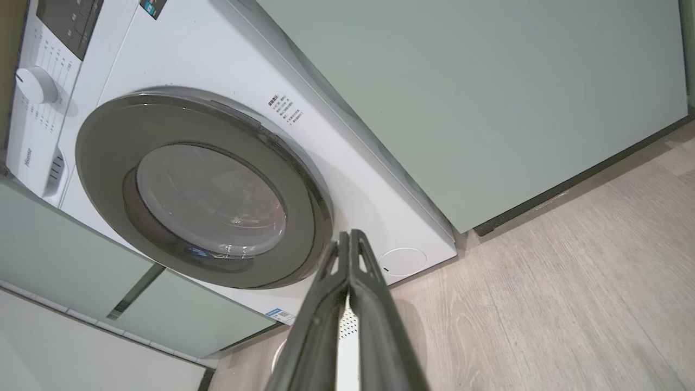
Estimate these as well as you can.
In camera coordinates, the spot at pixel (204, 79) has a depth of 37.4 cm.
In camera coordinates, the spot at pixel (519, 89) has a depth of 38.1 cm.
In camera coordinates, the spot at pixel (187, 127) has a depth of 41.0 cm.
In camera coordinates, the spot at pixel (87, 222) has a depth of 59.1 cm.
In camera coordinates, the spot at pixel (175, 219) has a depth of 59.7 cm.
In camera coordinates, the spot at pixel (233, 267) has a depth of 64.0 cm.
